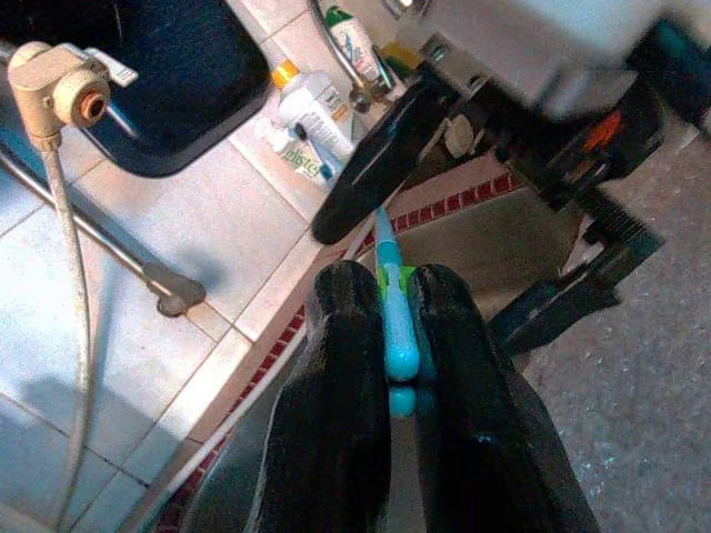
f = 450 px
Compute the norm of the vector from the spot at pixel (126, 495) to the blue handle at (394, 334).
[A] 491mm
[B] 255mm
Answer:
A
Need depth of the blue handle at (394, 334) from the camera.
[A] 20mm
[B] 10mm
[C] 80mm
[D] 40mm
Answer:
C
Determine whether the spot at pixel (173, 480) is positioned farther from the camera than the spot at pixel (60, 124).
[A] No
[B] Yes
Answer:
B
